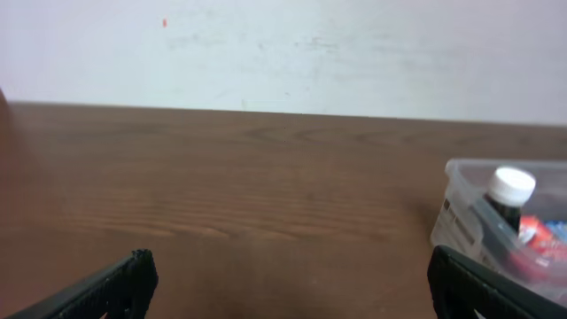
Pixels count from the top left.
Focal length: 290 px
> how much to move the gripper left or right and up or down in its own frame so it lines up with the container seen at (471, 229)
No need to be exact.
To line the gripper up with the container seen at (471, 229) in its own frame, it should move 166mm to the right and 95mm down.
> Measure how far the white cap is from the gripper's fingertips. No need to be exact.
The straight-line distance between the gripper tips and the white cap is 237mm.
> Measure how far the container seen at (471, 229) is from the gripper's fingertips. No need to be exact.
The straight-line distance between the gripper tips and the container is 232mm.
